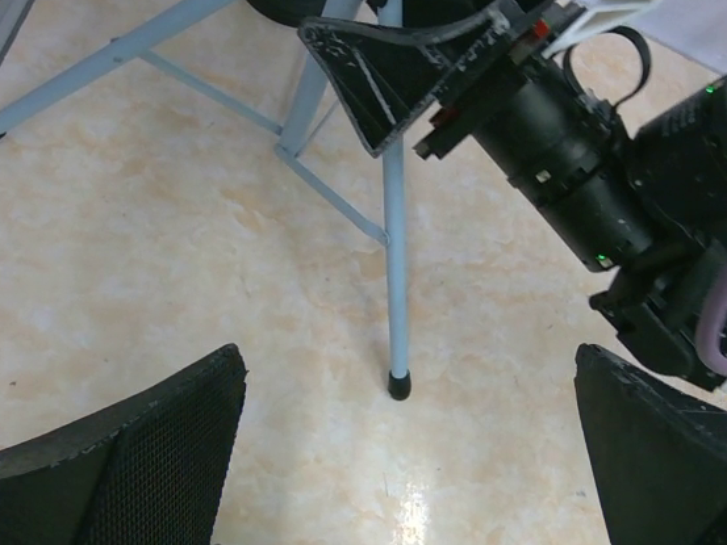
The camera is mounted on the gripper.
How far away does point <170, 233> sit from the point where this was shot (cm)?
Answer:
46.4 centimeters
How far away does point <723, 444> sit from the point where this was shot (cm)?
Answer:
7.8 centimeters
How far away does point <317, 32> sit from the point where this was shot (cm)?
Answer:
29.3 centimeters
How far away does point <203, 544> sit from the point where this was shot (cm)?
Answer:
12.0 centimeters
